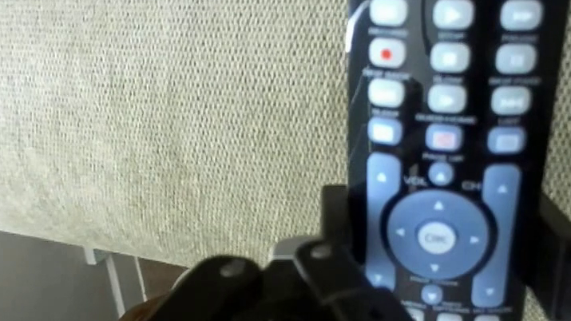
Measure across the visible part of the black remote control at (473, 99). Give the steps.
Actual size ≈ 4.7 cm
Opposite edges: (349, 96), (552, 101)
Size in pixels = √((552 - 349)² + (101 - 96)²) = 203 px
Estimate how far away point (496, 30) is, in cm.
13.0
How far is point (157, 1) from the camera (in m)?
0.32
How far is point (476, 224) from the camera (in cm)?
14.7
